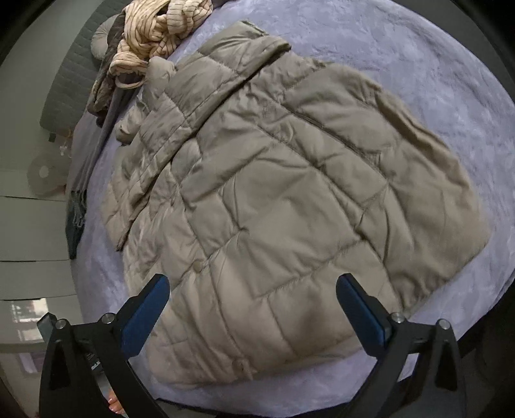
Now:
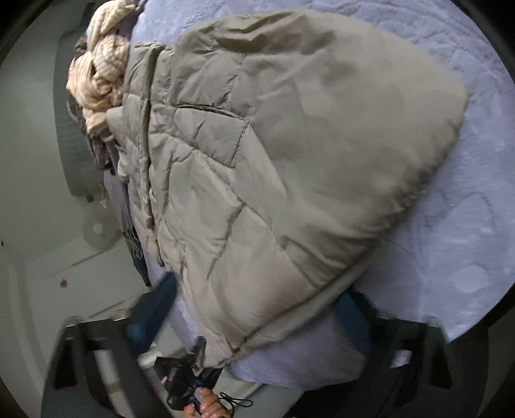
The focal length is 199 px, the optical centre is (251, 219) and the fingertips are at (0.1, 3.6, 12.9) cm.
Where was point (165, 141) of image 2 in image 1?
[248, 131]
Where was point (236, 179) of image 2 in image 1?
[366, 218]
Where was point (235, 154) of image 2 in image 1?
[370, 200]
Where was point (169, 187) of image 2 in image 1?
[232, 179]
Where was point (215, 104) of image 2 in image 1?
[363, 150]
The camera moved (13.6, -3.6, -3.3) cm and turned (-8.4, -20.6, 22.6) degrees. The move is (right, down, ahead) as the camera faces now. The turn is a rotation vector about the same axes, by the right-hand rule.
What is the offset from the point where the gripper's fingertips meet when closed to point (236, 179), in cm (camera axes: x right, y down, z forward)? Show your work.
In image 1: (366, 218)
Lens distortion: too large to triangulate
Depth: about 13.0 cm
Right of the camera = (x - centre x) * depth / focal length = (236 - 251) * 13.0 / 199 = -1.0 cm
Down from the camera = (y - centre y) * depth / focal length = (179 - 219) * 13.0 / 199 = -2.6 cm
Offset = (right, down, depth) - fingertips = (-1.0, -2.6, 13.0) - (0.1, 3.6, 12.9) = (-1.1, -6.2, 0.1) cm
If I closed now, would that point be between the fingertips? no
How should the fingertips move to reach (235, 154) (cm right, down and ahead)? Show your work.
In image 1: (370, 200)
Lens distortion: too large to triangulate
Depth: about 12.7 cm
Right of the camera: about -1.1 cm
Down from the camera: about -4.4 cm
Offset = (right, down, depth) - fingertips = (-1.1, -4.4, 12.7) - (0.1, 3.6, 12.9) = (-1.2, -8.0, -0.2) cm
If I closed now, would that point be between the fingertips? no
